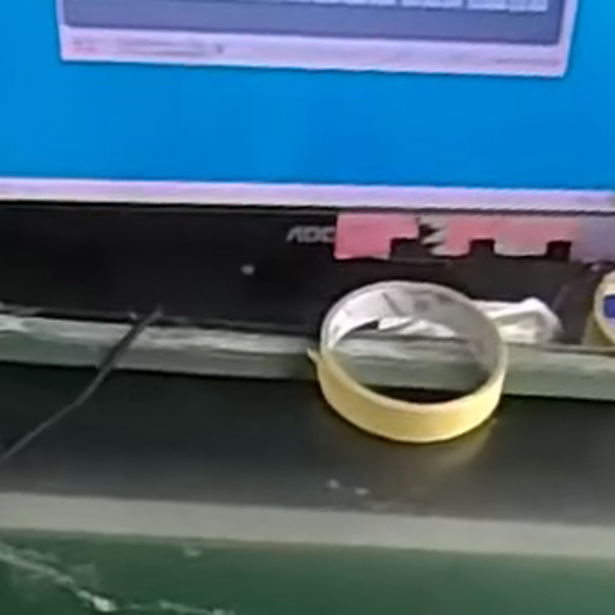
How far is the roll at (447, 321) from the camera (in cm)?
57.6
